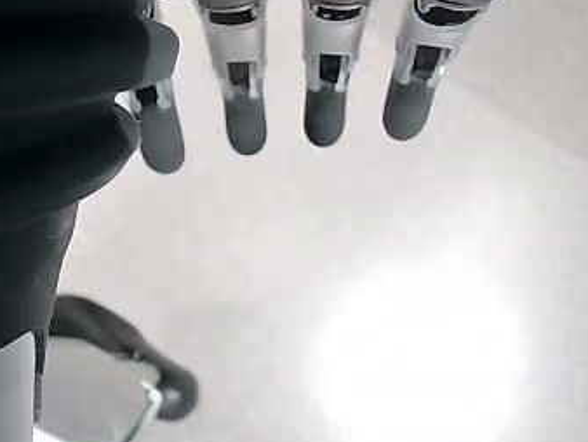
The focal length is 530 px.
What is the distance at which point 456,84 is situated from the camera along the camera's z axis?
605mm

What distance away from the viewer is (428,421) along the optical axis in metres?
0.592

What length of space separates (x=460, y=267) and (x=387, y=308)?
9.5 cm

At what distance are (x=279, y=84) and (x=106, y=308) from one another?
30.7 centimetres

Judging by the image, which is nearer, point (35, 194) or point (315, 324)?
point (35, 194)

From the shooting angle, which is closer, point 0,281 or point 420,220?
point 0,281

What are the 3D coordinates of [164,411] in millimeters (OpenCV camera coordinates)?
(-138, 204, 572)

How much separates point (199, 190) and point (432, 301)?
285 mm

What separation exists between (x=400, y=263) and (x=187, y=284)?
9.29 inches

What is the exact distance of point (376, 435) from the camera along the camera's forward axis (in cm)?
58.7

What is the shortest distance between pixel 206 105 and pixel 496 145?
0.328 m

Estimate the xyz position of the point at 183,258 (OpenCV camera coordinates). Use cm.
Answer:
(-11.9, 4.1, 58.0)

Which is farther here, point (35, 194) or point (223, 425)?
point (223, 425)

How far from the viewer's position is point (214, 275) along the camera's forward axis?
58.1 cm

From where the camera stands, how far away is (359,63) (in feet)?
1.970

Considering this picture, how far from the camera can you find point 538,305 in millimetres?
607

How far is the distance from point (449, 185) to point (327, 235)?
0.148 metres

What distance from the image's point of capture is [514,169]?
0.607m

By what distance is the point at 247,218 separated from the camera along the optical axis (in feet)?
1.923

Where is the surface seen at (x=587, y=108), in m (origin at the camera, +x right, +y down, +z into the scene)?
(0.335, -0.128, 0.617)

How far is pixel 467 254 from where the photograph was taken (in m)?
0.601
